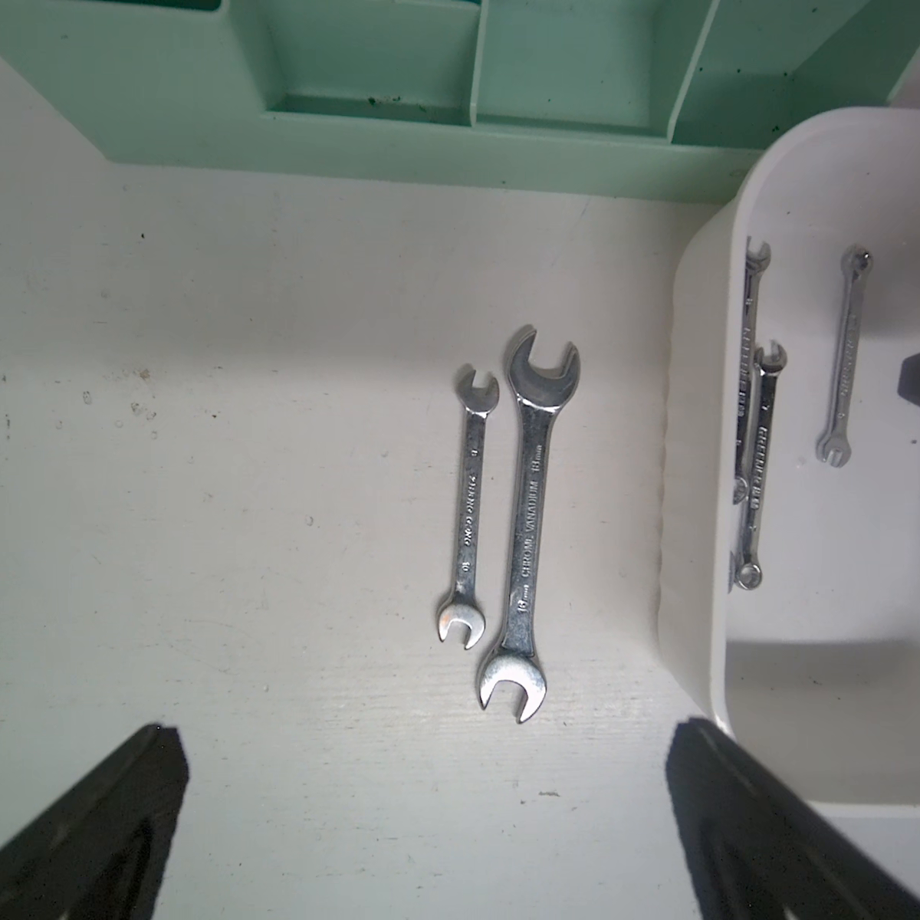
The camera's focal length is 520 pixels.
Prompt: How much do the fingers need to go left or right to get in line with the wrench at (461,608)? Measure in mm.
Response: right by 14 millimetres

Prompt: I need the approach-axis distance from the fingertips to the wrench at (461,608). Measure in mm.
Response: about 126 millimetres

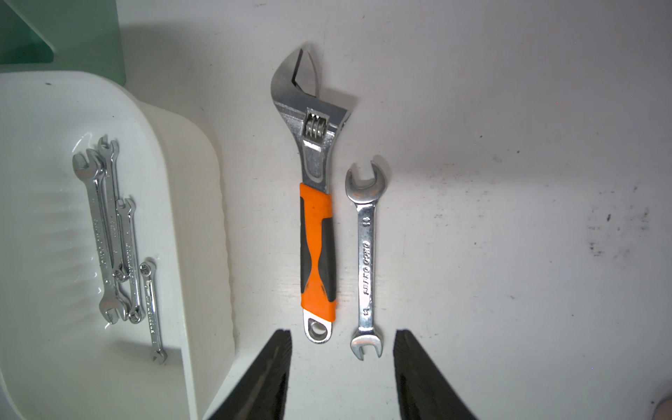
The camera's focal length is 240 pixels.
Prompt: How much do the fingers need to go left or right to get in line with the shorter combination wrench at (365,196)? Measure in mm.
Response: right by 20 millimetres

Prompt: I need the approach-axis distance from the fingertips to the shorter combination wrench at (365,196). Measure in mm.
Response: about 95 millimetres

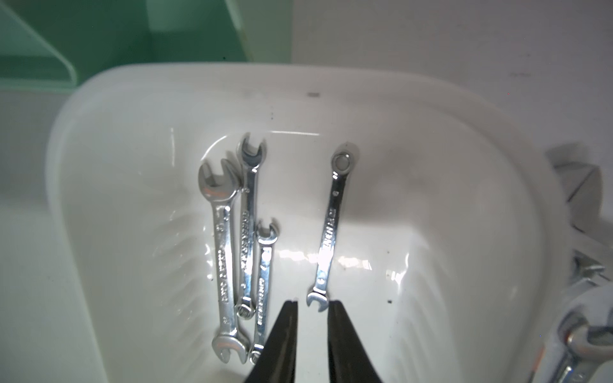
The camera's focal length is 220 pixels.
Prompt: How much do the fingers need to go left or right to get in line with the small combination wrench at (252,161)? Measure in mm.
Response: left by 33 millimetres

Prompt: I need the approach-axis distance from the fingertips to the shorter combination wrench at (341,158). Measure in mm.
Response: about 50 millimetres

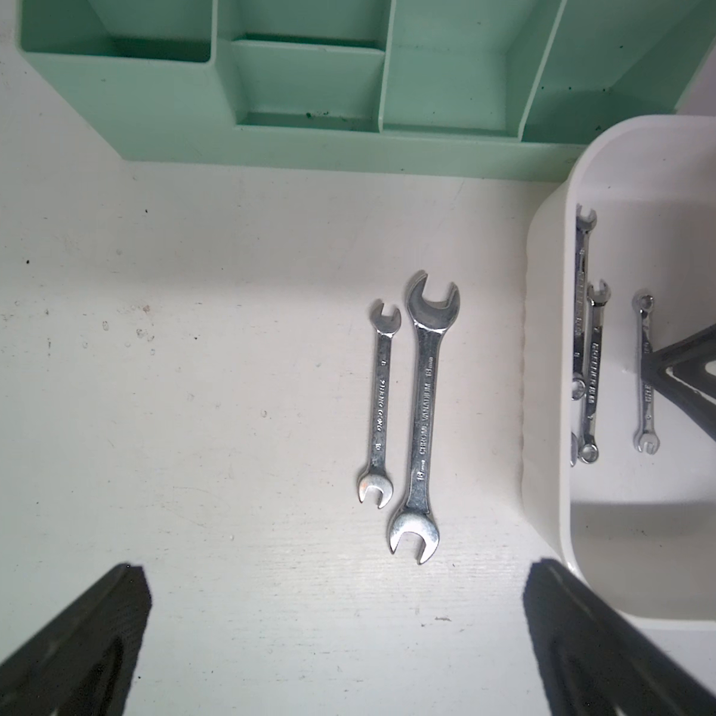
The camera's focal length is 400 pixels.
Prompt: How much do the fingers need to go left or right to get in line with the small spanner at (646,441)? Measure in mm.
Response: right by 204 millimetres

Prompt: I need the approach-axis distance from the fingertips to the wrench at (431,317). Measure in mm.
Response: about 181 millimetres

